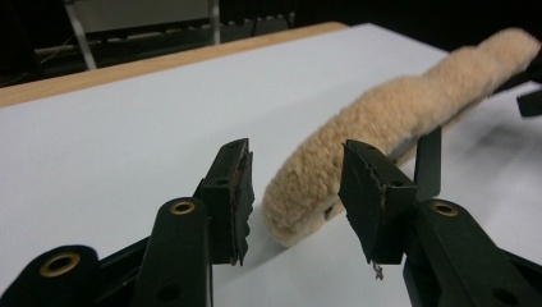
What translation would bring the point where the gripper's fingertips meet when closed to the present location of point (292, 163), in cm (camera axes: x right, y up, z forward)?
(0.0, -0.2, 2.0)

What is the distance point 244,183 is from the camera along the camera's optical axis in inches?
3.53

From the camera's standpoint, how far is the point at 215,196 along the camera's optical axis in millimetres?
74

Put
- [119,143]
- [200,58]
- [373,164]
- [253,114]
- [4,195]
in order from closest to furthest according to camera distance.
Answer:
[373,164] → [4,195] → [119,143] → [253,114] → [200,58]

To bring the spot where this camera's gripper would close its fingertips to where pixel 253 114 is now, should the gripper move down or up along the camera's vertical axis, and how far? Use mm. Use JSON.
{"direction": "up", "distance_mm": 48}

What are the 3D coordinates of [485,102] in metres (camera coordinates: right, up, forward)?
(0.310, 0.074, 0.398)

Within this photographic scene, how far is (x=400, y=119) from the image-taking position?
0.121 metres

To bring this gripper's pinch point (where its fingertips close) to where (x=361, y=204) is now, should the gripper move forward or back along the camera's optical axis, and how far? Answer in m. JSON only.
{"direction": "back", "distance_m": 0.025}

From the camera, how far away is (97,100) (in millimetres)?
325

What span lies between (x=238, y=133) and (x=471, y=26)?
0.847m

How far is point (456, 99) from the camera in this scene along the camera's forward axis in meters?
0.157

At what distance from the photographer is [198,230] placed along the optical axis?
2.49 inches

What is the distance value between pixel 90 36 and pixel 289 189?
6.716 ft

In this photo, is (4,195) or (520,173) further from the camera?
(520,173)

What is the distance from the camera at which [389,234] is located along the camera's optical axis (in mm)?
76

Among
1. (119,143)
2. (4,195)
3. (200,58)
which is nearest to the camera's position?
(4,195)

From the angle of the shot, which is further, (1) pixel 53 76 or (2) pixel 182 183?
(1) pixel 53 76

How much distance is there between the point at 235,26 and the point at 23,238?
2265mm

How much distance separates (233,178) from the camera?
0.079m

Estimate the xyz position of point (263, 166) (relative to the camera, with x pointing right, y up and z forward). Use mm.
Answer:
(-7, -12, 264)

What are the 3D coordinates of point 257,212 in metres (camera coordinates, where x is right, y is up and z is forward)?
(-0.011, -0.048, 0.225)

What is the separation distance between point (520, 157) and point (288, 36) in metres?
0.418

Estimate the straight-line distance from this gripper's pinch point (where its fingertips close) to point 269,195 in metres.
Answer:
0.039

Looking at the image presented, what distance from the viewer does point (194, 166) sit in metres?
0.257

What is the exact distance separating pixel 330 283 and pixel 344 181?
0.378 feet

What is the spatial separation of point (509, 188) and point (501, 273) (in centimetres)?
28.9

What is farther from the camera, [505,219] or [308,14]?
[308,14]
